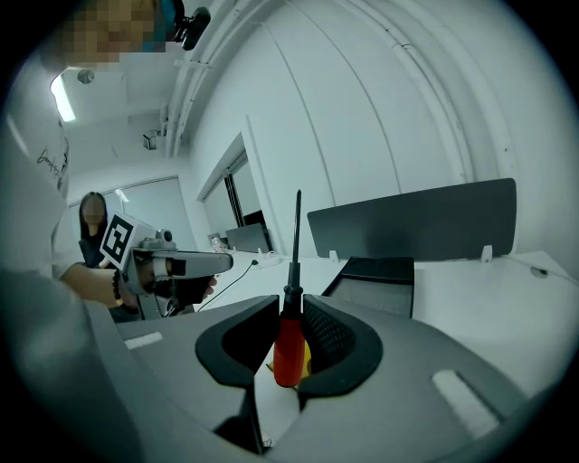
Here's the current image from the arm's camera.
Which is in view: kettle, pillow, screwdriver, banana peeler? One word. Screwdriver
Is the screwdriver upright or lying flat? The screwdriver is upright, with its tip pointing up.
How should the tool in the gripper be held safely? By the handle, tip pointed away
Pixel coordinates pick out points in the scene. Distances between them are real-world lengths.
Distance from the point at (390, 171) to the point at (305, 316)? 0.607m.
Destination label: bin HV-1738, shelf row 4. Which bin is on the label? The label gives bin HV-1738.
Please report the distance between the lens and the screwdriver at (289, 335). 0.099m.
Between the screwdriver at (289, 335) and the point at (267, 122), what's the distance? 1.069m.
